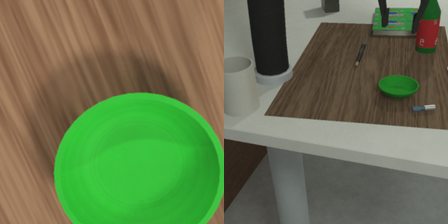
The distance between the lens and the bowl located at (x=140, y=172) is 25.0 centimeters.
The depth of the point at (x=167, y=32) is 23.5 centimeters.
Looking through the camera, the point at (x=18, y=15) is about 23.5 centimeters away.
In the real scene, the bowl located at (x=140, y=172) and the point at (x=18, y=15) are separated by 9.9 centimeters, point to point.
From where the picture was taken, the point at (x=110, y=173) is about 25.0 centimeters away.
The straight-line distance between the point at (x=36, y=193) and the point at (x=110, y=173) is 4.2 centimeters.
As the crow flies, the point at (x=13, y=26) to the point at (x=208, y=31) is 9.4 centimeters.
